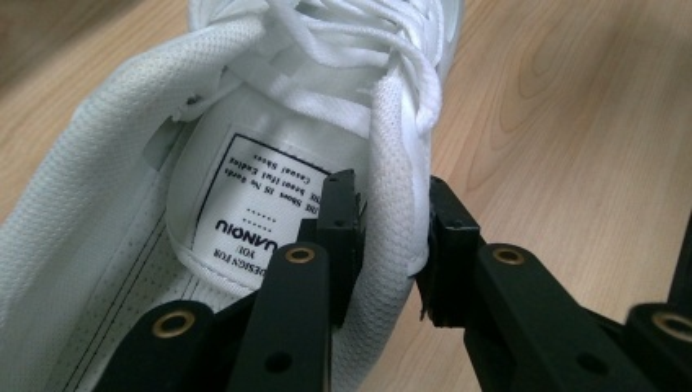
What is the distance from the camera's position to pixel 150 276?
0.359 ft

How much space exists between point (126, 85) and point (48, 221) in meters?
0.036

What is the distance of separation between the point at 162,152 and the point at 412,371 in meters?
0.133

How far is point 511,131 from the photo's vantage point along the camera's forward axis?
0.672ft

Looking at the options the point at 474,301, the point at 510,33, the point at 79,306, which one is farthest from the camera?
the point at 510,33

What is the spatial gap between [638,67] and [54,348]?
1.139 ft

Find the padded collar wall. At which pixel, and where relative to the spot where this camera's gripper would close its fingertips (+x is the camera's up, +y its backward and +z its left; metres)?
(400,164), offset (0.009, 0.029, -0.003)

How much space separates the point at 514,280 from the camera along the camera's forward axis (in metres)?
0.067

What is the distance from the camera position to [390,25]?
0.365ft

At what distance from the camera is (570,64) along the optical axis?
231 mm

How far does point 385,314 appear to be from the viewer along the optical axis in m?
0.081

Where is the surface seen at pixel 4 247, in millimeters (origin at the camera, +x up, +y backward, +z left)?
(-11, -78, 76)

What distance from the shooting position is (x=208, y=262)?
0.098 m

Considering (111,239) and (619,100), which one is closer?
(111,239)

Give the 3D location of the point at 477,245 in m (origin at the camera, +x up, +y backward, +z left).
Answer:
(-0.011, -0.079, -0.029)

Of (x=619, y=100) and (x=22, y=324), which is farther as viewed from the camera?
(x=619, y=100)

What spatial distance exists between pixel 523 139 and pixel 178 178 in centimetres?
18.4

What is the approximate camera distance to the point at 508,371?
6.5cm
